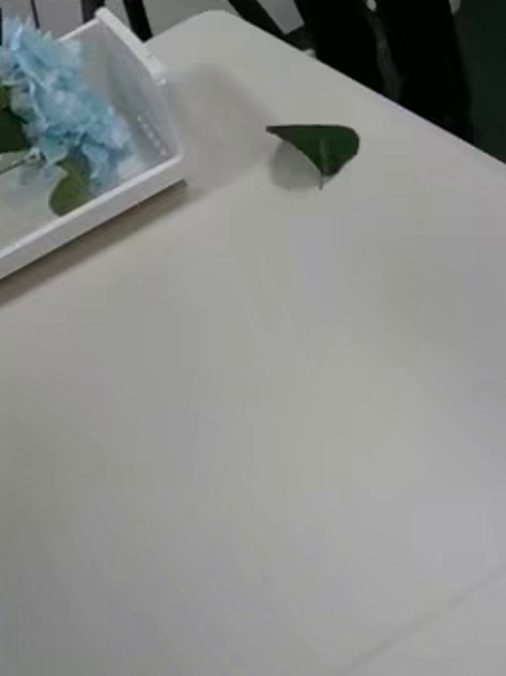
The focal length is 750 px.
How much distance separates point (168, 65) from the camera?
0.963 metres

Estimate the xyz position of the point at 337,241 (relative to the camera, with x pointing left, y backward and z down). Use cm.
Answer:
(-6.7, -60.9, -7.9)

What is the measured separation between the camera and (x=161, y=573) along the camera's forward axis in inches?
18.04

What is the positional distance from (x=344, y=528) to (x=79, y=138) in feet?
1.633

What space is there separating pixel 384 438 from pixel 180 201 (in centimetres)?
35.5

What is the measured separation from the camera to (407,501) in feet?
1.438

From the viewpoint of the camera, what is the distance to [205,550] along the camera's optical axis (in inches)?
18.09

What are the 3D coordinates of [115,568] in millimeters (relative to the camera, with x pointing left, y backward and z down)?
(85, -472, 139)

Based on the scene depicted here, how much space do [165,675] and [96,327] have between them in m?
0.302

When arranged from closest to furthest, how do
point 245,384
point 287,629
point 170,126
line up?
point 287,629 < point 245,384 < point 170,126

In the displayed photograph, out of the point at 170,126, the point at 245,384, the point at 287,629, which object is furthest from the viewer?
the point at 170,126

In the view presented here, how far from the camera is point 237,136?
777 mm

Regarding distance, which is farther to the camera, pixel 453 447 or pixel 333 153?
pixel 333 153

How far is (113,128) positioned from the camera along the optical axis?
0.780 metres

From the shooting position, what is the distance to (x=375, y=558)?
423mm

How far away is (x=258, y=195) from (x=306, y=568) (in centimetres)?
36.4

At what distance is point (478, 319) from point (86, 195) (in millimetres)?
429

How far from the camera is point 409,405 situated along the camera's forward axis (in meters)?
0.481

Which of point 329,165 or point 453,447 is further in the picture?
point 329,165

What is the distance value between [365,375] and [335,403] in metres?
0.028

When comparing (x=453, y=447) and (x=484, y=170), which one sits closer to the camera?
(x=453, y=447)

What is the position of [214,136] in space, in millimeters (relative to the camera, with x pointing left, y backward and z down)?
(41, -793, -218)

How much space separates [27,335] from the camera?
0.664 m
